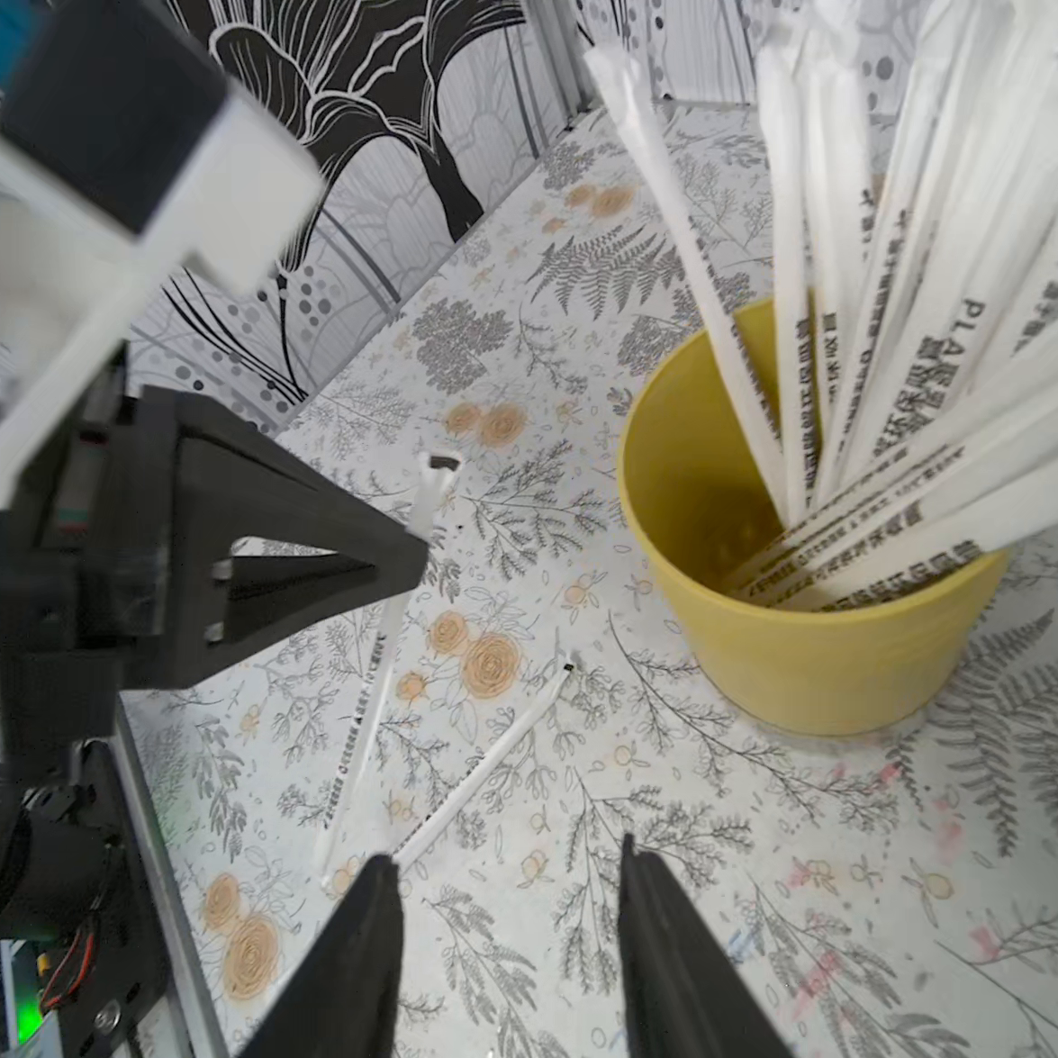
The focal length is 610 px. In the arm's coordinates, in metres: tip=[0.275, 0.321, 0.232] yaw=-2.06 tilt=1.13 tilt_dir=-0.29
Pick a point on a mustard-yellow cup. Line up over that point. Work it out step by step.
Mustard-yellow cup: pixel (828, 673)
Going straight down, the gripper lands at: (713, 968)
Offset right in the image ≈ 0.062 m
Offset up in the image ≈ 0.062 m
Image right, in the arm's axes = (cos(yaw), sin(yaw)) = (cos(-2.06), sin(-2.06)) = (-0.470, -0.883)
Image up, in the arm's axes = (-sin(yaw), cos(yaw)) = (0.883, -0.470)
Move = offset right · image right + offset up · image up = 0.062 · (-0.470, -0.883) + 0.062 · (0.883, -0.470) = (0.026, -0.084) m
New position = tip + move = (0.275, 0.321) + (0.026, -0.084) = (0.301, 0.237) m
Distance to move = √(0.026² + (-0.084)²) = 0.088 m
Lined up to begin with (within 0.02 m)? 0.088 ≥ 0.02, so no
